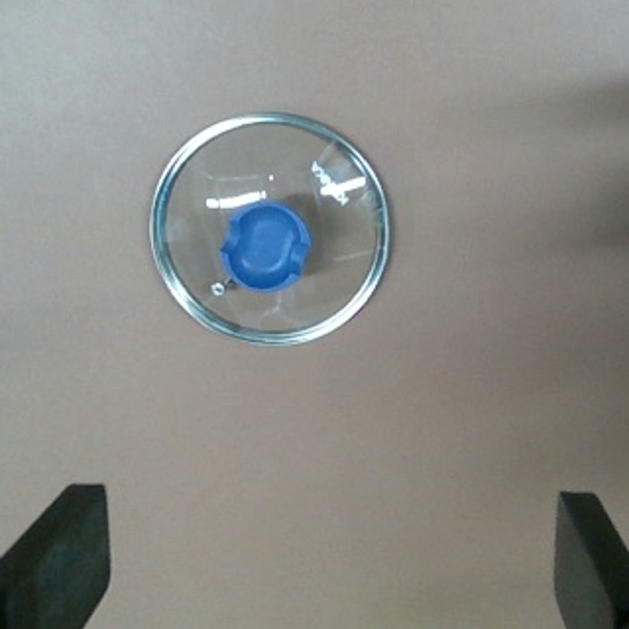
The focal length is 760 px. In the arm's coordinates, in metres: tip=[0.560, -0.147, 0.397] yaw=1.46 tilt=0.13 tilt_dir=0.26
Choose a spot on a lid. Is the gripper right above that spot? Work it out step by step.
Lid: pixel (268, 230)
Where the gripper would land: (341, 219)
Offset right in the image: about -0.048 m
Offset up in the image: about 0.002 m
Image right, in the arm's axes = (cos(yaw), sin(yaw)) = (cos(1.46), sin(1.46)) = (0.111, 0.994)
Image up, in the arm's axes = (-sin(yaw), cos(yaw)) = (-0.994, 0.111)
Move = offset right * image right + offset up * image up = -0.048 * (0.111, 0.994) + 0.002 * (-0.994, 0.111) = (-0.007, -0.047) m
New position = tip + move = (0.560, -0.147) + (-0.007, -0.047) = (0.553, -0.194) m
Distance to move = sqrt((-0.007)^2 + (-0.047)^2) = 0.048 m
Lined up (within 0.02 m)? 0.048 >= 0.02, so no
